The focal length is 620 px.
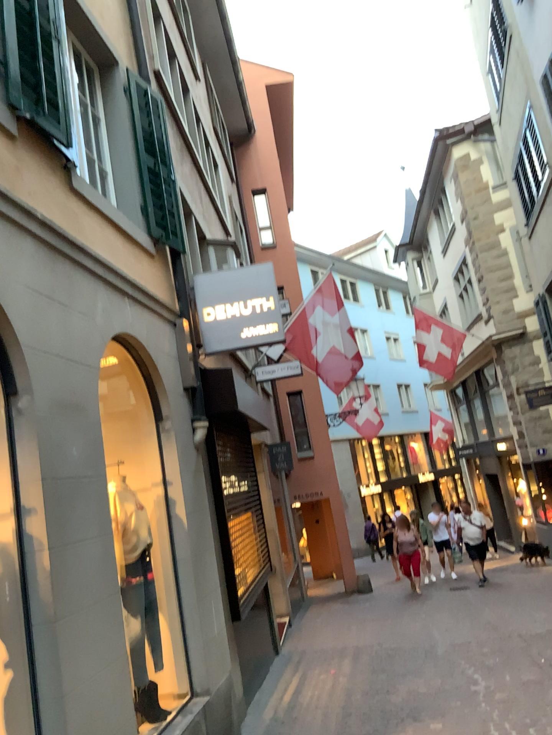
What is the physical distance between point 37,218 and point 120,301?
115 centimetres

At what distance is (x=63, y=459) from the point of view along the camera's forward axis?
3.09m

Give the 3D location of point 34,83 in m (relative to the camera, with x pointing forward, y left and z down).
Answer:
(3.55, 1.39, -1.60)

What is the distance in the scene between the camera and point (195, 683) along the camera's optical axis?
14.6 ft

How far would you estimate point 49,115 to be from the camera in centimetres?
359

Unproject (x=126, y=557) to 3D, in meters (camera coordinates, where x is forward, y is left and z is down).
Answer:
(4.31, 1.04, 1.38)

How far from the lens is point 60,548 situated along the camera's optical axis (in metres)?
2.92

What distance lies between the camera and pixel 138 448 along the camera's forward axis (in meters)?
4.75

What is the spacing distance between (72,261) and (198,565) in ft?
8.39

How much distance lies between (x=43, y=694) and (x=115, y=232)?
299 centimetres

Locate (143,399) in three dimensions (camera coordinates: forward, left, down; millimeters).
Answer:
(4781, 1017, 307)

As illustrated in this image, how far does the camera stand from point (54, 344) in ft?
10.6

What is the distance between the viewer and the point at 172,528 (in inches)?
186

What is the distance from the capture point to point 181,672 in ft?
14.3

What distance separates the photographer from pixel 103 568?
328 cm
